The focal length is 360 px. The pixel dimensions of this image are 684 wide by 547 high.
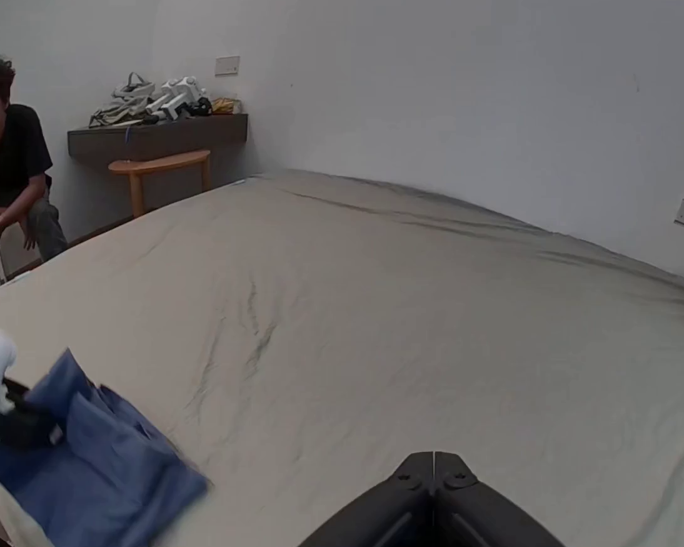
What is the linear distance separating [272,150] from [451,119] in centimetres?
86.2

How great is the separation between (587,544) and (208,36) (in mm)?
2331

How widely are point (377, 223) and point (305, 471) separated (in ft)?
2.623

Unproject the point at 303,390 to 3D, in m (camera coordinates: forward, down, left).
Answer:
(0.466, 0.155, 0.057)

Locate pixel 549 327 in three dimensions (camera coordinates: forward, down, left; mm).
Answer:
(610, 105, -406)

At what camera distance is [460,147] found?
1234 mm

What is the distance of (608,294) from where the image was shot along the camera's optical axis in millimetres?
751

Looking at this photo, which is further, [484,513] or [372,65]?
[372,65]

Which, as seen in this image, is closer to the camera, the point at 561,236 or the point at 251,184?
the point at 561,236

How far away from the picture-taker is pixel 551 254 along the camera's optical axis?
37.34 inches

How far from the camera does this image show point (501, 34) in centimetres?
100.1

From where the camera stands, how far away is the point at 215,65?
1.659 m

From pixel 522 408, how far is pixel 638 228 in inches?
41.48

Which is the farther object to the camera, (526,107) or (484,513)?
(526,107)

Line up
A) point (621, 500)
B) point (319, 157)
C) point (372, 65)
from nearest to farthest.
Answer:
point (621, 500)
point (372, 65)
point (319, 157)

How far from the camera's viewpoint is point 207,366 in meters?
0.498

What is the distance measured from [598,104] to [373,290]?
103.7 centimetres

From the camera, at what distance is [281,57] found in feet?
4.798

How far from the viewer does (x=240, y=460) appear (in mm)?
365

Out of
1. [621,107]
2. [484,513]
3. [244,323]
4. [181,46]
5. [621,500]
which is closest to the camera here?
[484,513]

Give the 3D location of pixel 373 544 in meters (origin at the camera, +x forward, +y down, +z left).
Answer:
(0.060, 0.056, -0.003)

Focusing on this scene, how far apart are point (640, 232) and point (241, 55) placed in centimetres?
195.5

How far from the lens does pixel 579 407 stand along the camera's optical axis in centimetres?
41.9
